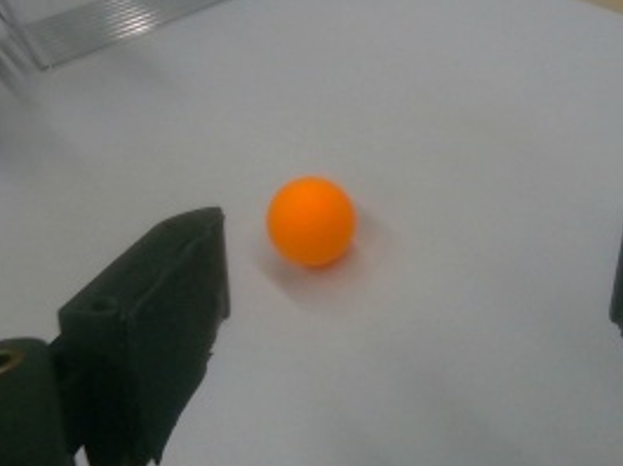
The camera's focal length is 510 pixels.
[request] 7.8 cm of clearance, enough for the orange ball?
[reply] yep
